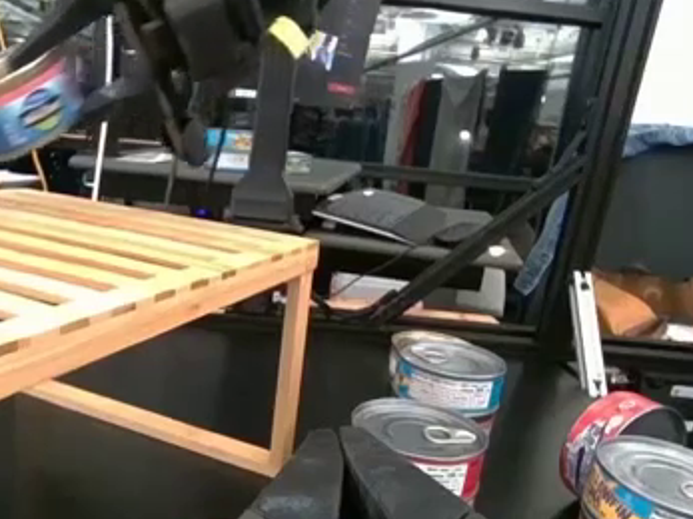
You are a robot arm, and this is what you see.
Input: Operator question: how far should I jog the arm left/right and up/down to center on the can near 18,96?
1. 165 millimeters right, 67 millimeters up 2. 165 millimeters right, 67 millimeters down 3. 165 millimeters left, 67 millimeters up 4. 165 millimeters left, 67 millimeters down
Output: 3.
Input: Approach-axis distance from fingertips to the can near 18,96, please.
1. 1406 millimeters 2. 321 millimeters 3. 2944 millimeters 4. 672 millimeters
Output: 2.
